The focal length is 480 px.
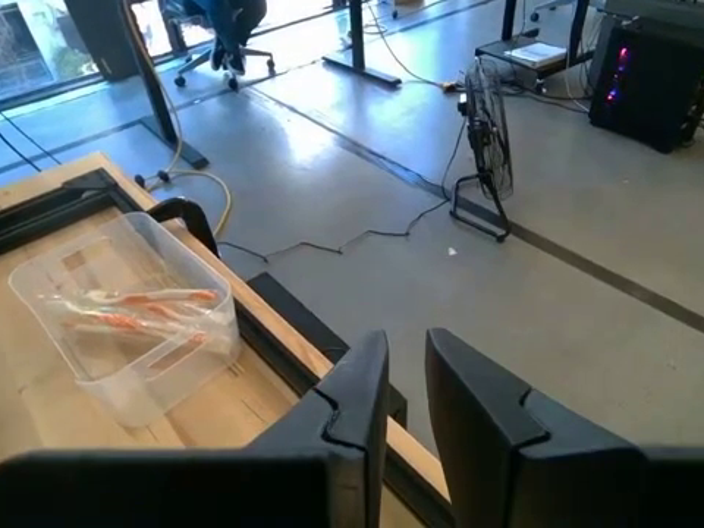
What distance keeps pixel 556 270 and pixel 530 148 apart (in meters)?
0.947

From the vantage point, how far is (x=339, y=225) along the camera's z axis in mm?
2046

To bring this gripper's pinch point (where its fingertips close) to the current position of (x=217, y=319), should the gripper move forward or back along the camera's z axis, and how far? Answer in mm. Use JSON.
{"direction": "forward", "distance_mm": 305}

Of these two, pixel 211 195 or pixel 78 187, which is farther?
pixel 211 195

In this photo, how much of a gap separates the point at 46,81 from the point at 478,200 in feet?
10.320

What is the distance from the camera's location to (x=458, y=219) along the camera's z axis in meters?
2.002

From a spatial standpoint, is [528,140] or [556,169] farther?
[528,140]

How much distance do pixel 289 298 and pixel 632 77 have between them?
2269 millimetres

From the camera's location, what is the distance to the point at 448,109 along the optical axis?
2848mm

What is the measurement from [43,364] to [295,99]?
9.467 ft

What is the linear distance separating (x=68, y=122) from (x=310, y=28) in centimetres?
210.9

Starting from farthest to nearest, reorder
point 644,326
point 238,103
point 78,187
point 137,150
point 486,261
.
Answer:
point 238,103 > point 137,150 > point 486,261 > point 644,326 > point 78,187

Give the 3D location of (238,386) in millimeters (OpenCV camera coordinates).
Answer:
(-103, 112, 437)

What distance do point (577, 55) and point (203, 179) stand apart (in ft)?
7.911

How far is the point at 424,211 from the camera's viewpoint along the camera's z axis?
2.071 metres

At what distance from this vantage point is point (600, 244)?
1.824m

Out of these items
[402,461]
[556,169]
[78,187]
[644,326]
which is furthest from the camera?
[556,169]

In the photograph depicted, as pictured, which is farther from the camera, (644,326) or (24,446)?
(644,326)

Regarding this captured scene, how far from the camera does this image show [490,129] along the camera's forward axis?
171.9 cm

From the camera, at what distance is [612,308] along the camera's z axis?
5.175 feet

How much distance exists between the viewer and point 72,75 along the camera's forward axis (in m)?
3.402

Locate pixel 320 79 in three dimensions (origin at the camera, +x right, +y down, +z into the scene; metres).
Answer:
(-0.219, -1.298, 3.348)

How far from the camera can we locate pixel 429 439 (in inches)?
50.26

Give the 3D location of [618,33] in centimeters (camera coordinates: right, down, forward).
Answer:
(130.5, -113.3, 226.2)

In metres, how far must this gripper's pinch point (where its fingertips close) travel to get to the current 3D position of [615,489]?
0.071

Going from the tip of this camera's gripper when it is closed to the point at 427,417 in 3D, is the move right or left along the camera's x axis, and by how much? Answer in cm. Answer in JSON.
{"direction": "right", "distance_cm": 20.0}

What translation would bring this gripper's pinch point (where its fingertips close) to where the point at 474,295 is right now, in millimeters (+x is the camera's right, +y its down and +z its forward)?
(422, 93, 1565)
